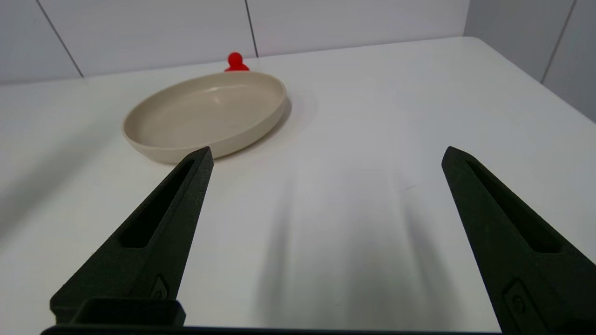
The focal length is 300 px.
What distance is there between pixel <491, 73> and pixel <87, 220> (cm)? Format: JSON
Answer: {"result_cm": 52.9}
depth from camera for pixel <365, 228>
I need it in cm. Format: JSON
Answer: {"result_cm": 23.1}
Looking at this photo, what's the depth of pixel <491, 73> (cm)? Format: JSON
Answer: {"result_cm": 42.5}
